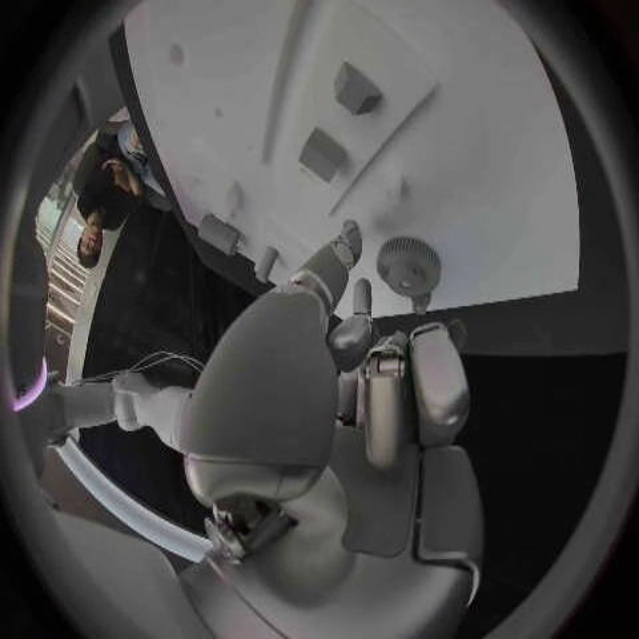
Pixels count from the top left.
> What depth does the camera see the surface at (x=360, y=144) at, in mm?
Roughly 83mm from the viewpoint.
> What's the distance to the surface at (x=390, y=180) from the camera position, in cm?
About 9cm from the camera.
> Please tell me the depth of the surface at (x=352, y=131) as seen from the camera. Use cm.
I'd estimate 8cm.
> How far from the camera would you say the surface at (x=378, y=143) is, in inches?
3in or so.
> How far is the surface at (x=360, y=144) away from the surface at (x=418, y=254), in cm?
Approximately 8cm.
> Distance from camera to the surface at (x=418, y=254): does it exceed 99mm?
Yes.
